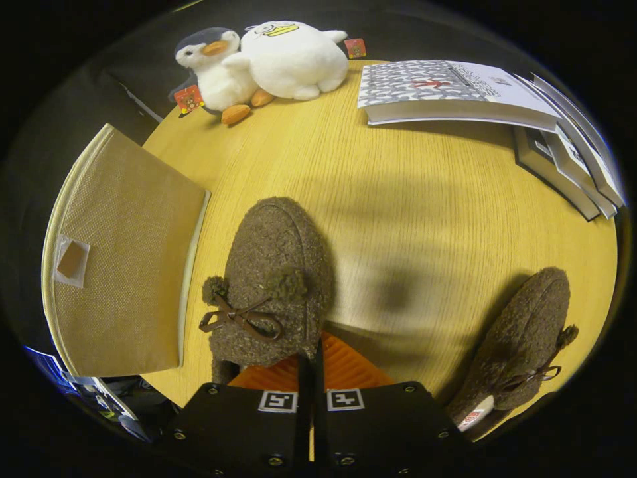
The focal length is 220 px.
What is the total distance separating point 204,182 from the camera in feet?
0.86

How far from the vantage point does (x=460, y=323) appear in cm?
14.3

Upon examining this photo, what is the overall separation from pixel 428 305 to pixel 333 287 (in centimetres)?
8.3

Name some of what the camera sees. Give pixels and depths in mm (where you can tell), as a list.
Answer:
- beige fabric storage box (126, 259): 139 mm
- white duck (295, 60)
- brown woolly shoe (277, 265)
- penguin (215, 70)
- wooden table (411, 220): 180 mm

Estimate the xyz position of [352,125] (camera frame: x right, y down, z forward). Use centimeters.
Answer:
(4.1, -15.8, 22.7)

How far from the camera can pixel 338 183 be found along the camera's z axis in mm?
207

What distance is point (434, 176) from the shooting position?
0.607 ft

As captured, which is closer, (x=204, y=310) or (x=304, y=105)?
(x=204, y=310)

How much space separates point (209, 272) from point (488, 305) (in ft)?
0.92

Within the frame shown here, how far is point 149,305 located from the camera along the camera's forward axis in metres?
0.16

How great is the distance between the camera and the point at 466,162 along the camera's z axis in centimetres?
18.0

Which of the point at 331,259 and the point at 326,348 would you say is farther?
the point at 331,259

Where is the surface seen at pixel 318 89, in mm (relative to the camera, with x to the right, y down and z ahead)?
(3, -258, 252)

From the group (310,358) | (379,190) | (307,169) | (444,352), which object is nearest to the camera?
(310,358)

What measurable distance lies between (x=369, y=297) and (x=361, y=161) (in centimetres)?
15.1

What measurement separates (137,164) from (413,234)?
0.26m

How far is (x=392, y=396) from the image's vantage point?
6.0cm

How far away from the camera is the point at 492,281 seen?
0.14 m
